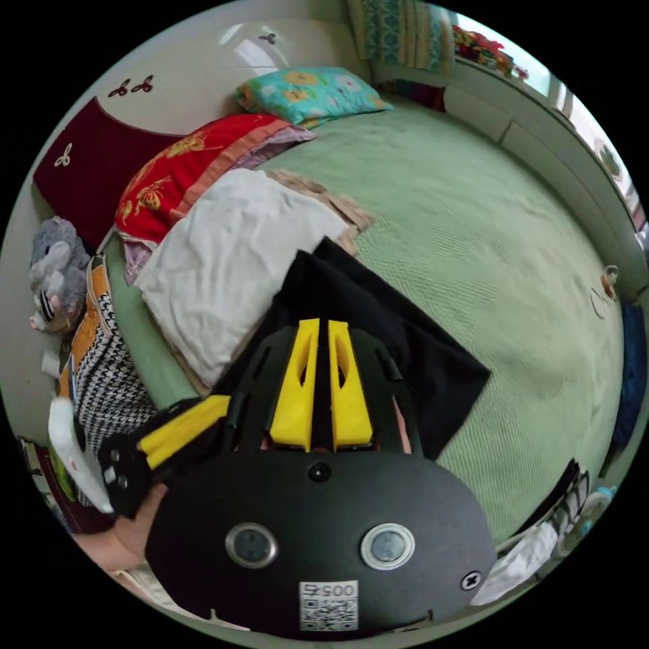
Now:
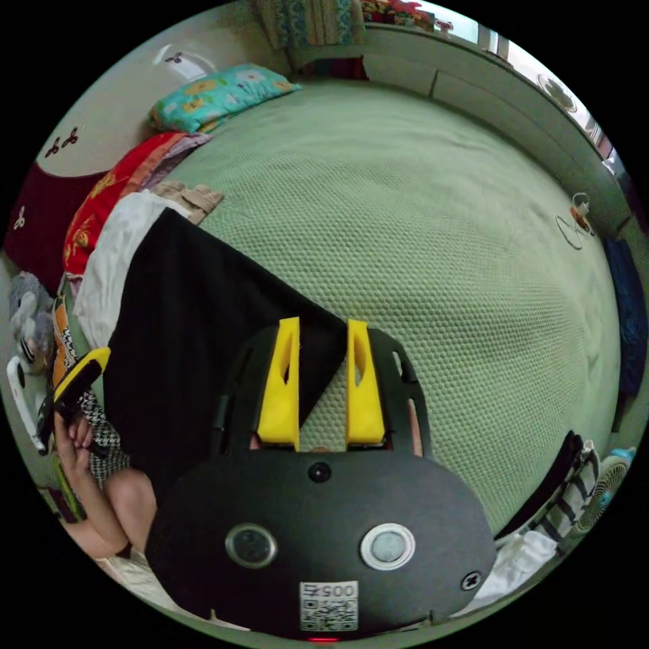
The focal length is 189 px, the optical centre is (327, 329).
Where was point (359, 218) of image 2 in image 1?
[489, 286]
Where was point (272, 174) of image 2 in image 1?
[414, 213]
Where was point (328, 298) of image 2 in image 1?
[473, 346]
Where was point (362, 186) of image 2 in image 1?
[487, 255]
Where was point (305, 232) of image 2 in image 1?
[457, 287]
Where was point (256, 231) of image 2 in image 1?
[416, 271]
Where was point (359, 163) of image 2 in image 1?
[482, 229]
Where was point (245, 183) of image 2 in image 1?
[389, 212]
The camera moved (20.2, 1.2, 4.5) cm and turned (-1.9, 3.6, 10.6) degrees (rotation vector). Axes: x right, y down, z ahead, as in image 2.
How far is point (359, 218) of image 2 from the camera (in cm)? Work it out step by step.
Match in image 1: (489, 286)
Lens distortion: too large to triangulate
Estimated depth ≈ 21.8 cm
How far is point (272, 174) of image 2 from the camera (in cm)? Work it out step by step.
Match in image 1: (414, 213)
Lens distortion: too large to triangulate
Estimated depth ≈ 25.9 cm
